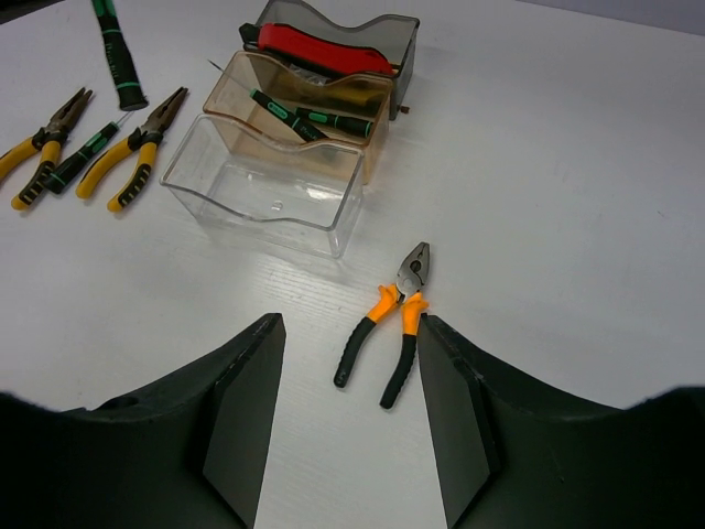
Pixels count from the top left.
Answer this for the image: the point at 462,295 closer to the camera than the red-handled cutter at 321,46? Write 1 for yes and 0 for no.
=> 1
